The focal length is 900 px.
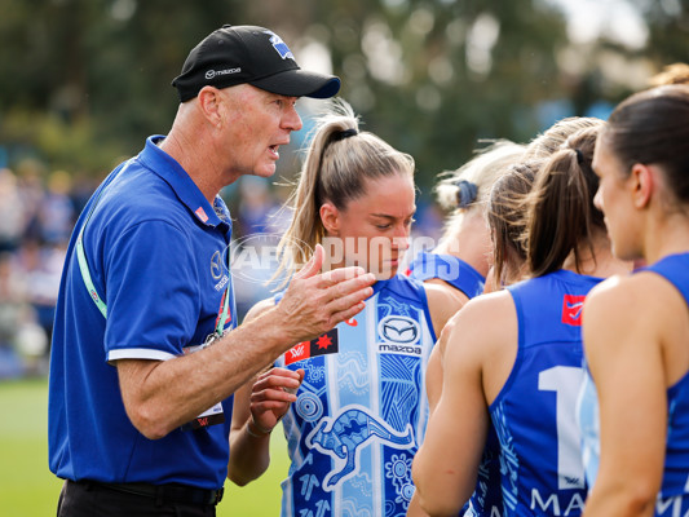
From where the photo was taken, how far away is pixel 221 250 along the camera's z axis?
10.6 feet

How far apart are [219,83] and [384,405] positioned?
1.32 metres

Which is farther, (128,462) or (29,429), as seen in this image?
(29,429)

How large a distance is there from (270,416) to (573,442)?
127 cm

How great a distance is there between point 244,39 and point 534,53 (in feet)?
76.9

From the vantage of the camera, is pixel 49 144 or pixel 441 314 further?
pixel 49 144

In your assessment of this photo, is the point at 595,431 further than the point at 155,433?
No

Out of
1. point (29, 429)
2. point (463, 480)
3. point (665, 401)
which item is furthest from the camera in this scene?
point (29, 429)

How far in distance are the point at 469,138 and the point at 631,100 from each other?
22979mm

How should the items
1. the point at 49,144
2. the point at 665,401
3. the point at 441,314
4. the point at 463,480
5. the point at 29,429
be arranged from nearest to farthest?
the point at 665,401 < the point at 463,480 < the point at 441,314 < the point at 29,429 < the point at 49,144

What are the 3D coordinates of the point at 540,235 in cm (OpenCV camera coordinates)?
(56, -6, 254)

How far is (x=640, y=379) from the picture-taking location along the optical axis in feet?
6.49

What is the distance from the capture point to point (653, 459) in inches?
77.9

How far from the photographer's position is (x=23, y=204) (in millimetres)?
18173

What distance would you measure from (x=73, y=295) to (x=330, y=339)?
965 mm

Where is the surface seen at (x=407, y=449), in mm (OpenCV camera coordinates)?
(232, 697, 3280)

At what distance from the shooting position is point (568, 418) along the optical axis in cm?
241

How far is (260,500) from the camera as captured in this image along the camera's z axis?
8.05m

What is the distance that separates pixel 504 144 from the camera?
470cm

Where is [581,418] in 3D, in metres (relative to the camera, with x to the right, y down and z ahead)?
(0.58, 0.39, 2.20)

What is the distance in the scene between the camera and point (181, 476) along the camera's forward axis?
298cm

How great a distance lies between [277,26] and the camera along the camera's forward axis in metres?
28.7

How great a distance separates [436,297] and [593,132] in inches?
44.5
